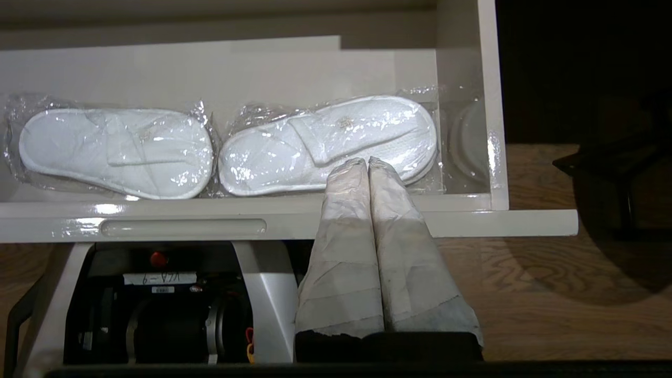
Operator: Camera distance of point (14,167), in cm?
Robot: Roughly 46 cm from the viewpoint.
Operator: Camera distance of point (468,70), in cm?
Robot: Roughly 33 cm from the viewpoint.
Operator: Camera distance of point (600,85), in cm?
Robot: Roughly 86 cm from the viewpoint.
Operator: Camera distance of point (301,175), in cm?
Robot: Roughly 41 cm from the viewpoint.
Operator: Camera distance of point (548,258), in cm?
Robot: Roughly 82 cm from the viewpoint.
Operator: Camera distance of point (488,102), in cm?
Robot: Roughly 30 cm from the viewpoint.
